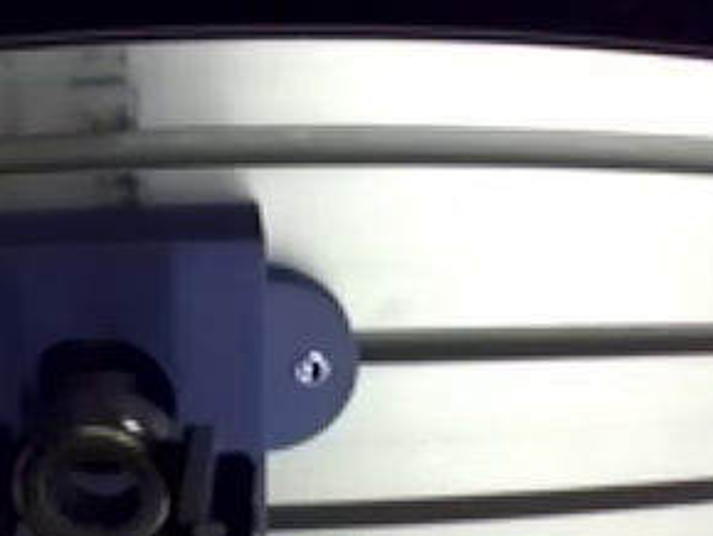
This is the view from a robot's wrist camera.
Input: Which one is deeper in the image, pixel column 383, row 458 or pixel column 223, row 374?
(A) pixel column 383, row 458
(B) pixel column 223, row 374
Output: (A)
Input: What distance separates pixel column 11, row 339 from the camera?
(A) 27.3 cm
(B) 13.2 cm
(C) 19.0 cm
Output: (C)
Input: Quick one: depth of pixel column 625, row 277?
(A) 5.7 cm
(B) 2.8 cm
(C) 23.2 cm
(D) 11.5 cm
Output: (C)
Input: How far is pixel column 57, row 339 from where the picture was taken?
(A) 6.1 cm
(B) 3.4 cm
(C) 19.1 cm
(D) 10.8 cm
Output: (C)
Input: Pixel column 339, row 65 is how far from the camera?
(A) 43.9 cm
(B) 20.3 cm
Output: (B)
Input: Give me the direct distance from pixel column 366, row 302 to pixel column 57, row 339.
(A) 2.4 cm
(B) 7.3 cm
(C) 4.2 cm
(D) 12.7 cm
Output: (B)
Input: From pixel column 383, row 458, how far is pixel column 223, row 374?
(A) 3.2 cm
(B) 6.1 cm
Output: (B)
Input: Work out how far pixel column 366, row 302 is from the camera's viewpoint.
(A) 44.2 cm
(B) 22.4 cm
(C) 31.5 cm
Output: (B)
